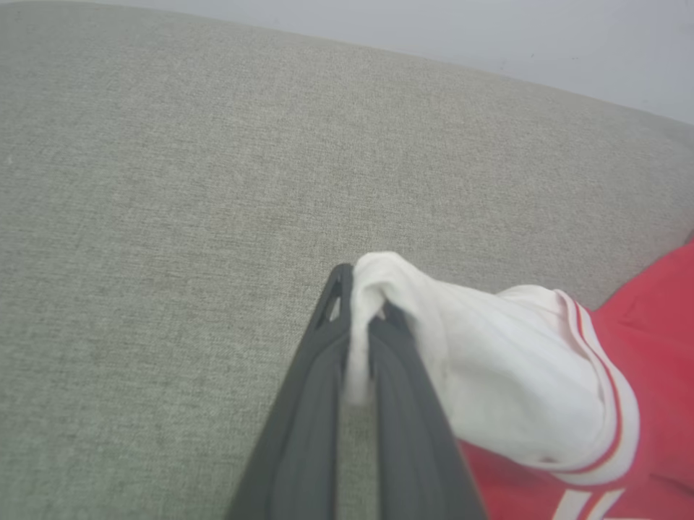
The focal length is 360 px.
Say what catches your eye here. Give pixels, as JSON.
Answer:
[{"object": "white sleeve", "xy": [517, 383]}]

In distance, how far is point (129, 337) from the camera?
154mm

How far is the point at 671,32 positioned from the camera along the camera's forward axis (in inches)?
19.04

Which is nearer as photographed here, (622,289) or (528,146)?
(622,289)

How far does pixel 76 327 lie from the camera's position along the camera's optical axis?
154 millimetres

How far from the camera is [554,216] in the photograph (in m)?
0.230

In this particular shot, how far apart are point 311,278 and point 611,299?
172 mm

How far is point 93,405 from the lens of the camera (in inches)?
5.48

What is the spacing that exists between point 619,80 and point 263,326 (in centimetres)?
71.3

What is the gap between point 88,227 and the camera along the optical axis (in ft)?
0.593

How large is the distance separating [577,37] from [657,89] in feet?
0.638

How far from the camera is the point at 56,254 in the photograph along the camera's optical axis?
6.72 inches

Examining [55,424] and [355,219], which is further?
[355,219]

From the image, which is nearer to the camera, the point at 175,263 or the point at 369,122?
the point at 175,263

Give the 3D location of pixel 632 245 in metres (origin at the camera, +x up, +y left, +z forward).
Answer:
(0.010, -0.194, 0.225)

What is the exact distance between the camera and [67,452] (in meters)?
0.131

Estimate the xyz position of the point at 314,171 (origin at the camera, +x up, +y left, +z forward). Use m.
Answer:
(0.056, 0.021, 0.225)

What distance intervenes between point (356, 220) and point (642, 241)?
0.658 ft
